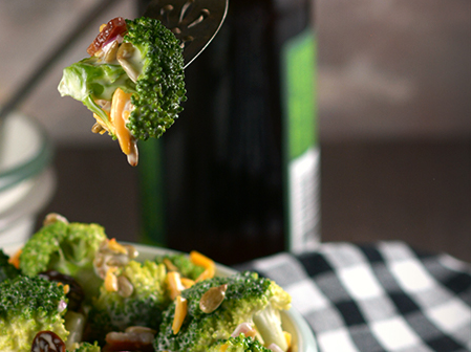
Input: What's the range from the camera to the broccoli floret on fork?
Output: About 445 mm.
Input: Is it the point at (201, 196) or the point at (189, 311) that's farther from the camera?
Output: The point at (201, 196).
Input: How far is the brown glass bottle from me, looking through this camera?
Output: About 592 mm.
Input: Judge whether the point at (380, 29) lies more than 500 mm away from the camera.
Output: Yes.
